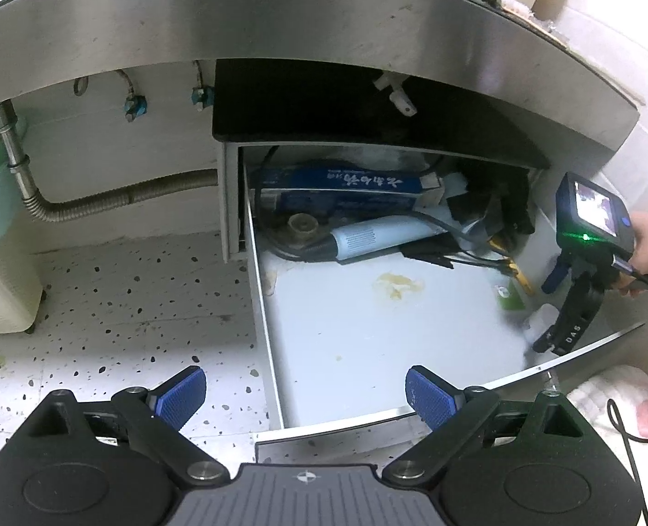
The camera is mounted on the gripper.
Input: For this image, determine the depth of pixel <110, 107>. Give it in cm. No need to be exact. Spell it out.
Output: Fifty-seven centimetres
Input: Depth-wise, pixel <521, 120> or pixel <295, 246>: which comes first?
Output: Pixel <295, 246>
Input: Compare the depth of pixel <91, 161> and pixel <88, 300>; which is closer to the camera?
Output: Pixel <91, 161>
